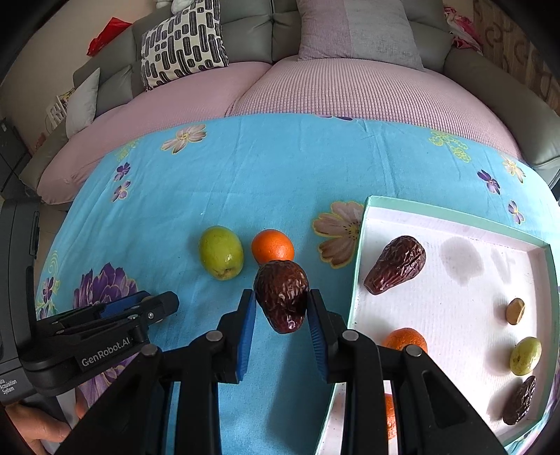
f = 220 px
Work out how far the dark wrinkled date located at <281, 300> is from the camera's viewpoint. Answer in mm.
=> About 115 mm.
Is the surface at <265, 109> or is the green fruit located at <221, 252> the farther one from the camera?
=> Farther: the surface at <265, 109>
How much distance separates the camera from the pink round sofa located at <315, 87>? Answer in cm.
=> It's about 35.8 cm away.
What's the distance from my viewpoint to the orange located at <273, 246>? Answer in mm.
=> Around 166 mm.
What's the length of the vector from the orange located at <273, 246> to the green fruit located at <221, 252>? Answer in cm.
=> 4.2 cm
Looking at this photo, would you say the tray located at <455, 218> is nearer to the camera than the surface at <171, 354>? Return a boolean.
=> false
